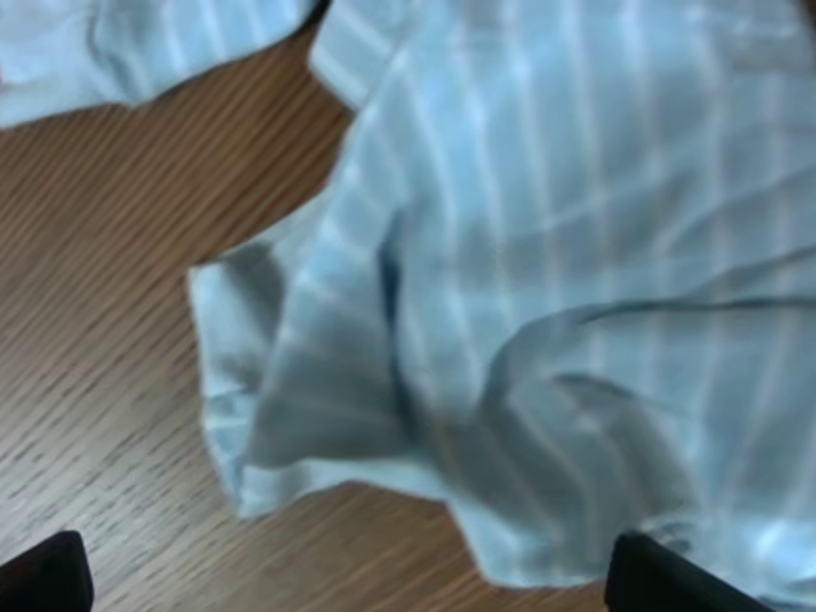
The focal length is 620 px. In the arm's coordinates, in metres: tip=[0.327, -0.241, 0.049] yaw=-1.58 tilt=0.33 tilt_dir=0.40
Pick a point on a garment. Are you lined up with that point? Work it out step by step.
Garment: pixel (565, 332)
Where the gripper would land: (385, 486)
Offset right in the picture ~ 0.035 m
Offset up in the picture ~ 0.033 m
Picture right, in the arm's axes = (cos(yaw), sin(yaw)) = (cos(-1.58), sin(-1.58)) = (-0.009, -1.000)
Picture up, in the arm's axes = (-sin(yaw), cos(yaw)) = (1.000, -0.009)
Move = offset right * picture right + offset up * picture up = 0.035 * (-0.009, -1.000) + 0.033 * (1.000, -0.009) = (0.033, -0.035) m
Target = tip + move = (0.327, -0.241) + (0.033, -0.035) = (0.360, -0.276) m
Length of the move = sqrt(0.033**2 + (-0.035)**2) = 0.048 m
Lined up (within 0.02 m)? 0.048 >= 0.02, so no
